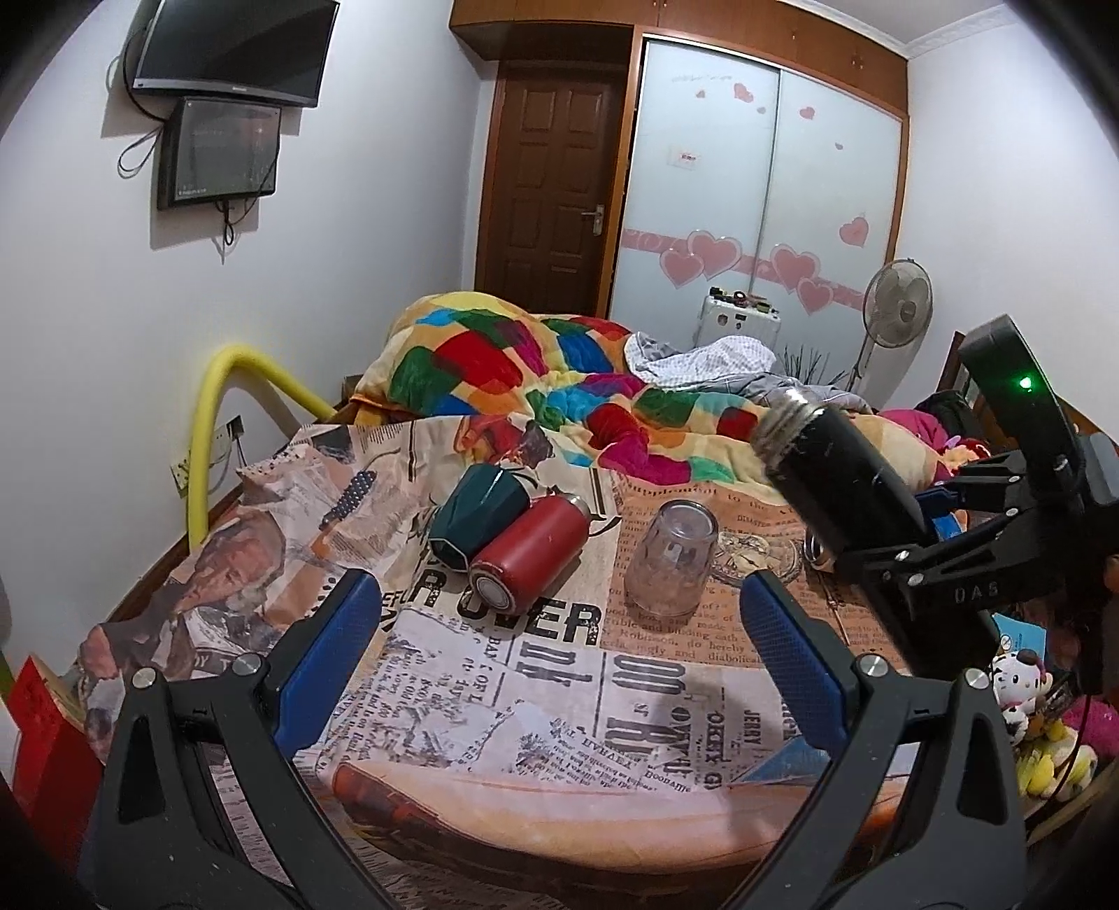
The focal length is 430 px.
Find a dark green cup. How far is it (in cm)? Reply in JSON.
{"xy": [475, 512], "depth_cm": 35.8}
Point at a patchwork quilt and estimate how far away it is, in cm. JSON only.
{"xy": [559, 378], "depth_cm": 97.8}
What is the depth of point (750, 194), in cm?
170.6
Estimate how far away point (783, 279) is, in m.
1.866
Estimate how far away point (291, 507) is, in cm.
45.3
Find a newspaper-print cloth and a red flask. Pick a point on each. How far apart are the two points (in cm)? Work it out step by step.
Newspaper-print cloth: pixel (559, 672), depth ≈ 29.5 cm
Red flask: pixel (524, 559), depth ≈ 32.6 cm
Difference in the image plane ≈ 8.7 cm
Depth difference = 32.6 − 29.5 = 3.1 cm
Total distance = √(difference in the image plane² + depth difference²) = √(8.7² + 3.1²) = 9.2 cm
